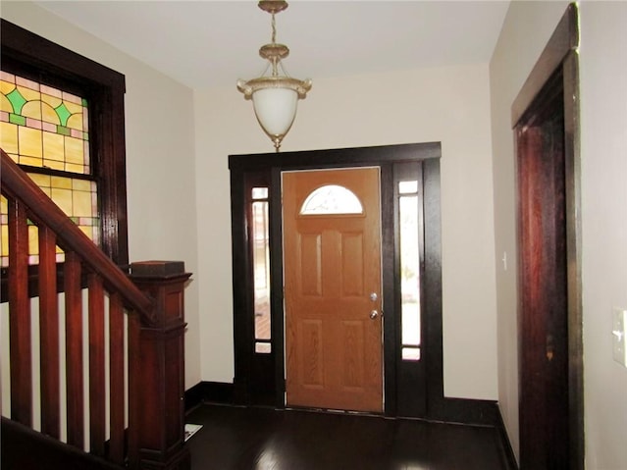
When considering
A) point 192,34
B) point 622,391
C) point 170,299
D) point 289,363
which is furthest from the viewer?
point 289,363

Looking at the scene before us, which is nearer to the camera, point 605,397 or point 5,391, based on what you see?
point 605,397

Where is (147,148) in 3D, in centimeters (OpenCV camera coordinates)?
(-123, -64, 320)

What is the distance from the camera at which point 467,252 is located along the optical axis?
3.27 meters

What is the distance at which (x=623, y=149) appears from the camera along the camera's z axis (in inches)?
39.5

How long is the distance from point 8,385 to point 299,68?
2.74 m

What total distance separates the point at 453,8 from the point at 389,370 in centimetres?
253

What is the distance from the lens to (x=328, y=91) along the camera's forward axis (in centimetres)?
352

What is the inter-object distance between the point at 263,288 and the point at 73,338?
2.21 meters

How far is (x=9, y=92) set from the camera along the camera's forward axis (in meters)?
2.29

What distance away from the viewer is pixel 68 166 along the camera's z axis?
2648 mm

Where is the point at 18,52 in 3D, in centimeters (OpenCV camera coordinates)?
(-155, -96, 226)

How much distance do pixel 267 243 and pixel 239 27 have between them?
1.69 m

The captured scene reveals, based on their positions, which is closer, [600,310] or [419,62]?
[600,310]

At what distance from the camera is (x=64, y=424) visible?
8.50 ft

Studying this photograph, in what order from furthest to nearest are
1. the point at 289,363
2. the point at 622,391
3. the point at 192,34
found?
the point at 289,363
the point at 192,34
the point at 622,391

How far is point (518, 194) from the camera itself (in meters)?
2.19

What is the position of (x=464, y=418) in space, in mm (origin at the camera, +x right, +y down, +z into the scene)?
(1144, 1389, 3260)

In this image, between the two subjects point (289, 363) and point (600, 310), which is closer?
point (600, 310)

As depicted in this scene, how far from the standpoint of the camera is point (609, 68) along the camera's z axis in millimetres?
1068

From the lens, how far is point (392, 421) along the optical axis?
10.9ft

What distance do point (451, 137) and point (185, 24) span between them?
2020 mm

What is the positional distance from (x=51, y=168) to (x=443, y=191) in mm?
2641
